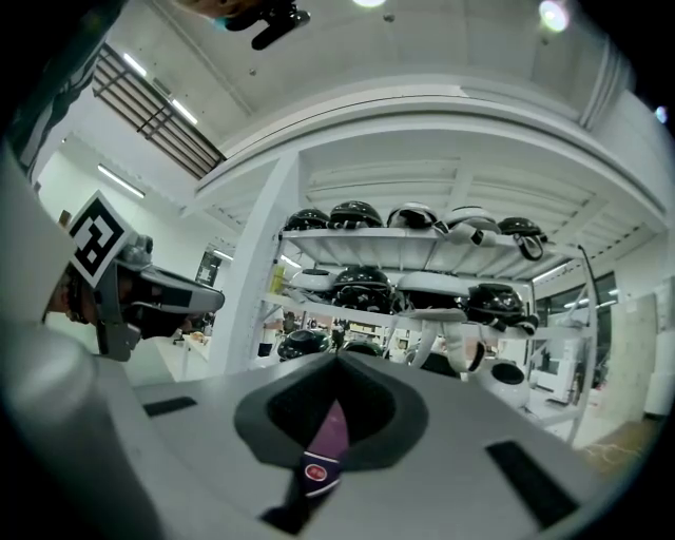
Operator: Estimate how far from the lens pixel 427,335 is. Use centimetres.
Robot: 52.5 cm
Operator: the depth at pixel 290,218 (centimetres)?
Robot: 99.9 cm
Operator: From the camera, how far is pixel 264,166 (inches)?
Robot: 52.4 in
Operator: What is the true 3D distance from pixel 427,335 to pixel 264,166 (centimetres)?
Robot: 186.3 cm
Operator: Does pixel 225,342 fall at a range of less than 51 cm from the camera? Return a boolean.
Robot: false
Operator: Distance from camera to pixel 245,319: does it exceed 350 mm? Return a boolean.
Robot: true
